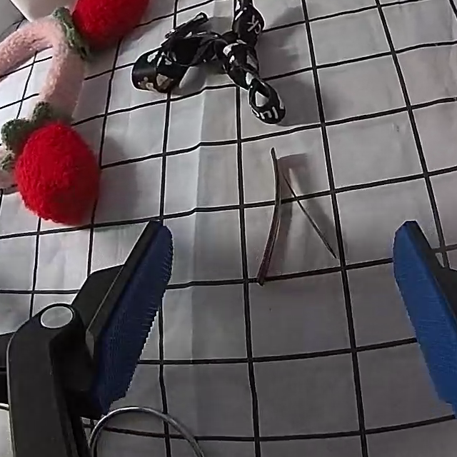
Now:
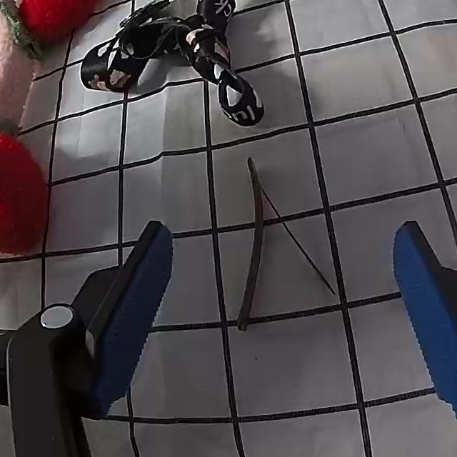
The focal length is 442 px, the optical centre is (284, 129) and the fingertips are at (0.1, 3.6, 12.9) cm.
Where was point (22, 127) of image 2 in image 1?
[75, 118]
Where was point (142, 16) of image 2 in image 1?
[184, 30]
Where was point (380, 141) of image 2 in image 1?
[379, 139]
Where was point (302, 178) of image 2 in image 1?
[314, 167]
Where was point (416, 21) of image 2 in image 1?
[413, 43]
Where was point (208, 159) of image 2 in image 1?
[238, 149]
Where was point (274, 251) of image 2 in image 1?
[289, 223]
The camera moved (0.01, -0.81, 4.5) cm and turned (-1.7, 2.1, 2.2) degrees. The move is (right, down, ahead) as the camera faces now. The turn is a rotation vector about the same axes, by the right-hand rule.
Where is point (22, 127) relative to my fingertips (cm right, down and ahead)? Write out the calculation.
Match in image 1: (75, 118)
Lens distortion: too large to triangulate
Depth ~ 23.2 cm
Right of the camera ~ -15.8 cm
Down from the camera ~ -0.1 cm
Offset = (right, down, depth) - fingertips = (-15.8, -0.1, 23.2) - (0.1, 3.6, 12.9) = (-15.9, -3.7, 10.3) cm
Would the fingertips close on that exact spot? no
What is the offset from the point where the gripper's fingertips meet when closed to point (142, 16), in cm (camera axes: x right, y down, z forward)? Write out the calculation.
Match in image 1: (184, 30)
Lens distortion: too large to triangulate
Depth ~ 22.0 cm
Right of the camera ~ -7.5 cm
Down from the camera ~ -6.0 cm
Offset = (right, down, depth) - fingertips = (-7.5, -6.0, 22.0) - (0.1, 3.6, 12.9) = (-7.6, -9.6, 9.1) cm
Would the fingertips close on that exact spot? no
